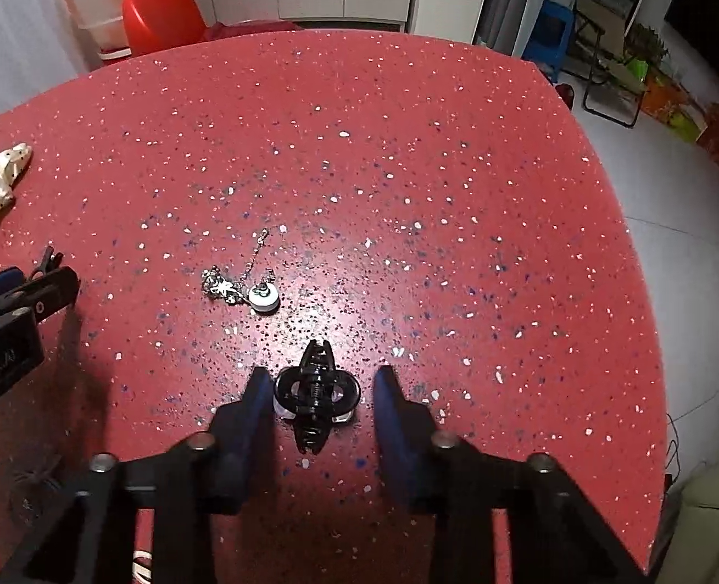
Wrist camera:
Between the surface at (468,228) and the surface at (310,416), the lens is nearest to the surface at (310,416).
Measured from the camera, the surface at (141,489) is 0.06 m away.
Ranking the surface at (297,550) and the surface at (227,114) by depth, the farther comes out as the surface at (227,114).
